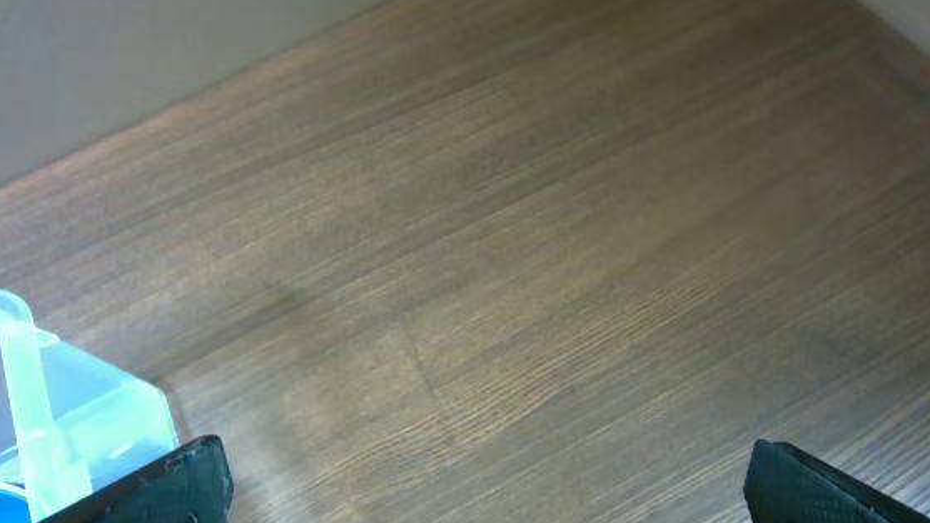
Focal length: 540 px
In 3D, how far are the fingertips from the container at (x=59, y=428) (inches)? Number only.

9.6

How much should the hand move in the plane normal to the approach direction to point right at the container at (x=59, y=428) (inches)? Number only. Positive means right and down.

[-7.7, 3.7]

